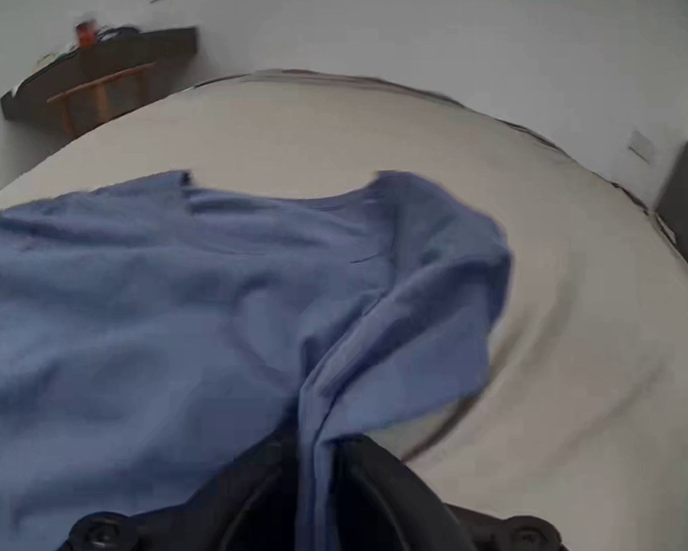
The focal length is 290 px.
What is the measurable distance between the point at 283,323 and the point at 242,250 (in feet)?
0.199

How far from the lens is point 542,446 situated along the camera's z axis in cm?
11.3

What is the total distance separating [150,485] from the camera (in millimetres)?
71

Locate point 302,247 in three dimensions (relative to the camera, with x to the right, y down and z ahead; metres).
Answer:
(-0.026, -0.018, 0.177)

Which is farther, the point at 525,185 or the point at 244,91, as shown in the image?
the point at 244,91

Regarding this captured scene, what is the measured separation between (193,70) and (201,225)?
1.385 meters

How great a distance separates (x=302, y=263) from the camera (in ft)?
0.522

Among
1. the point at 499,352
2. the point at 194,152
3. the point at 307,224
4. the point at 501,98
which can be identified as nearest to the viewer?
the point at 499,352

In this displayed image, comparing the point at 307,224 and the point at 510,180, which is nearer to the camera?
the point at 307,224

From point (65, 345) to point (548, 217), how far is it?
510 millimetres

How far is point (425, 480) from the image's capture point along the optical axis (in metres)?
0.100

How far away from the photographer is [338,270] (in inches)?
6.39

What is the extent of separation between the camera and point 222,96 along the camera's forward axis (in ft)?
1.872

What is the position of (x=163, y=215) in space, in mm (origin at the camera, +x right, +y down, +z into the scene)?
(-128, -46, 176)

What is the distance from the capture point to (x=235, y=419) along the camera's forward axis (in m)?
0.096

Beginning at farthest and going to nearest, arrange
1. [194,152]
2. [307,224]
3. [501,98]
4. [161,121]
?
1. [501,98]
2. [161,121]
3. [194,152]
4. [307,224]

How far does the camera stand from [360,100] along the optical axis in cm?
64.2

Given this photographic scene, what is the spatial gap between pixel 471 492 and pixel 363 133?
44.9 cm

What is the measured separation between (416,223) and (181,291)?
5.94 inches

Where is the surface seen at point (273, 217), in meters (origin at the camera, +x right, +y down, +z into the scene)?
(-0.049, -0.041, 0.193)

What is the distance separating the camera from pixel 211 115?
0.428m

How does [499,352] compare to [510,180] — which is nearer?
[499,352]

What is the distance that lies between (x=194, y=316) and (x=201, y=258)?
37mm
